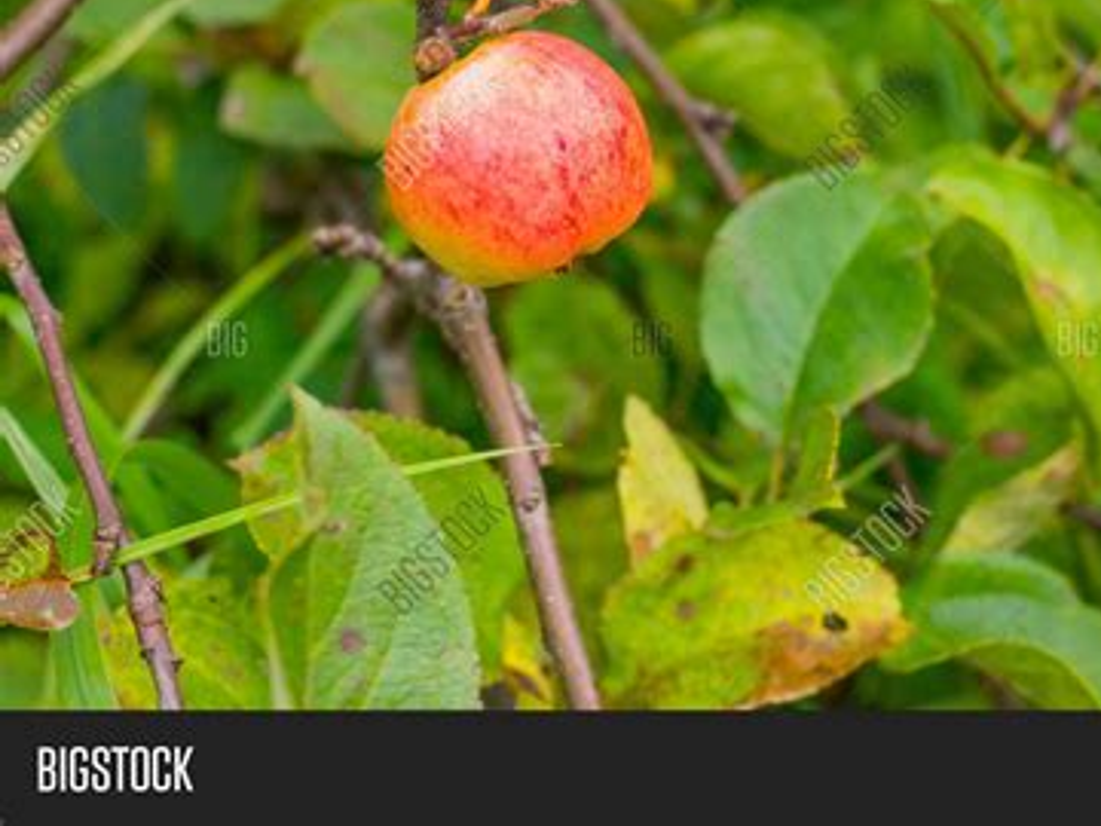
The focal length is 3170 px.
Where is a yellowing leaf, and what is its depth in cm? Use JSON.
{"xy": [656, 484], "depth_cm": 71.6}
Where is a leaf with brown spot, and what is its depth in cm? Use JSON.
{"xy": [747, 619], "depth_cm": 68.6}
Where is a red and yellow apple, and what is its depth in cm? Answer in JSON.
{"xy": [518, 160], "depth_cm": 58.1}
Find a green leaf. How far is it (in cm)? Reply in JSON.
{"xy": [1081, 292], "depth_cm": 75.2}
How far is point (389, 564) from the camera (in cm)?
60.3
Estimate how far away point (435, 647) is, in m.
0.618
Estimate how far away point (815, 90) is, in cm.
83.0
